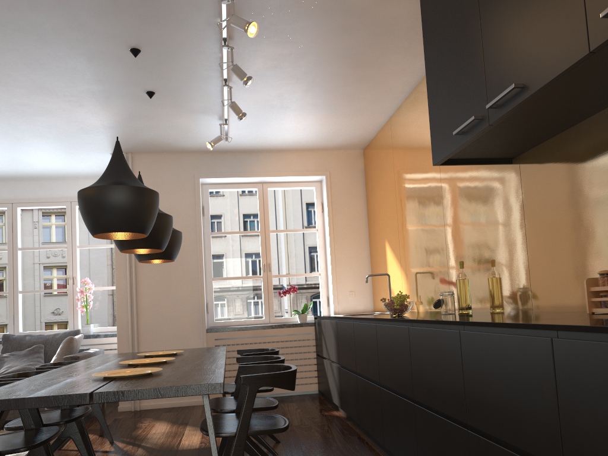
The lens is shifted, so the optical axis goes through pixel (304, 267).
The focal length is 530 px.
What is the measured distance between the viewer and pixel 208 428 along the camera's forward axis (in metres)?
2.32

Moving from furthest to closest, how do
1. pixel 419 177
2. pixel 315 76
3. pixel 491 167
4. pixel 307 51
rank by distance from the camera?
pixel 419 177 → pixel 315 76 → pixel 307 51 → pixel 491 167

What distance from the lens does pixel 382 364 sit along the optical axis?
330 centimetres

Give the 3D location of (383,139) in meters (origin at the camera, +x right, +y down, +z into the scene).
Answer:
(0.82, -1.31, 5.37)

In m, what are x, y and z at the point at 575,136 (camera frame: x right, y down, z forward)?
(1.27, -0.62, 2.46)

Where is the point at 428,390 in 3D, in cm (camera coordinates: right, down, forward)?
(60, 60, 255)

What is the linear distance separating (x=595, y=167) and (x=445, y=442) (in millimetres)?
1396

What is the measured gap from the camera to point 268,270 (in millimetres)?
6138

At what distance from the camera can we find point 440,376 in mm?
2387

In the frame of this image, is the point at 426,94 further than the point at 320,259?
No

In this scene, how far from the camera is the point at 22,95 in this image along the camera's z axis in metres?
4.18

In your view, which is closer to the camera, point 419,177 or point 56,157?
point 419,177

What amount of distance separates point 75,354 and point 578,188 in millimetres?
4647

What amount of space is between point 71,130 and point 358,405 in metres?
3.66

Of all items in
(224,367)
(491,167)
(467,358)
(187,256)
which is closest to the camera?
(467,358)

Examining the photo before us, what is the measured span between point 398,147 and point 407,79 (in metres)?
0.78

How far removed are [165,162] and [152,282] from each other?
1.34m

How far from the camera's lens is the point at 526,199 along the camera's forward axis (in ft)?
9.46

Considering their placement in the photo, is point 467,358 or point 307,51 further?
point 307,51

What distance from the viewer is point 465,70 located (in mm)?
2501

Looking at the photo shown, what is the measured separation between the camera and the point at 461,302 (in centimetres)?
342

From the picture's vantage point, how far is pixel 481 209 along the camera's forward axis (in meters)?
3.40

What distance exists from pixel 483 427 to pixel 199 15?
2.79 meters
